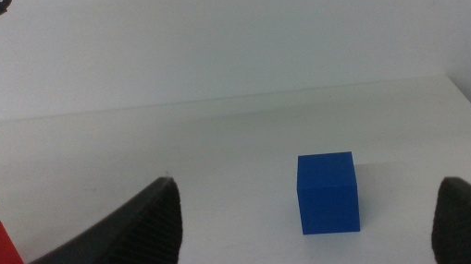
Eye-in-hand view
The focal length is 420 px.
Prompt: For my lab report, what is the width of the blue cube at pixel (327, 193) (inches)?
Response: 1.9 in

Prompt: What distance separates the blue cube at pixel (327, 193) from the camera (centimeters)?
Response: 34.1 cm

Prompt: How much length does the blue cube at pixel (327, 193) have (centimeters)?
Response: 6.8 cm

